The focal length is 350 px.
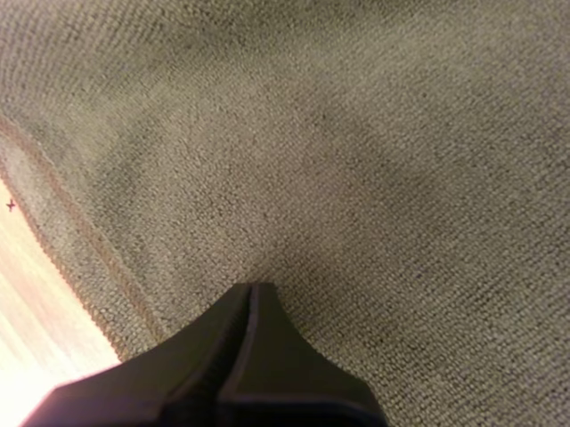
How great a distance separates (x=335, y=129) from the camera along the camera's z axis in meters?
0.17

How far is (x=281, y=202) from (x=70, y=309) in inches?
3.94

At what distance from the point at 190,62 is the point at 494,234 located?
0.572ft

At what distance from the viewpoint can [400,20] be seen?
0.551 feet

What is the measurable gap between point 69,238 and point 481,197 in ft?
0.69

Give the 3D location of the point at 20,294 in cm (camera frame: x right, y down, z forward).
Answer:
(-11.3, 3.5, 14.4)

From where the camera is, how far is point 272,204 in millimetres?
169

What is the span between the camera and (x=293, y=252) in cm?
16.5

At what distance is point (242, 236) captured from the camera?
0.558 feet

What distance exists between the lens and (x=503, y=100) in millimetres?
155

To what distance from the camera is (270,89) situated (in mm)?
177

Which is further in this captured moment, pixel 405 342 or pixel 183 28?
pixel 183 28

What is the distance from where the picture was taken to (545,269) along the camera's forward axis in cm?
14.3

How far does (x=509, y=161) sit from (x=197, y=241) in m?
0.15

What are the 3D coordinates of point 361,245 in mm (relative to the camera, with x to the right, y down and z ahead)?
(32, 16, 159)

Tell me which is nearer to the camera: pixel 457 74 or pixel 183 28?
pixel 457 74

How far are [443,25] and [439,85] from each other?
0.03 m

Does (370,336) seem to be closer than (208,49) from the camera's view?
Yes

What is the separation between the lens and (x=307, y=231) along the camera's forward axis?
165 millimetres

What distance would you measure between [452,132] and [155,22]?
6.40 inches

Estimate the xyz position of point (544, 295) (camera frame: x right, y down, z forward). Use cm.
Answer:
(10.5, 3.5, 14.2)
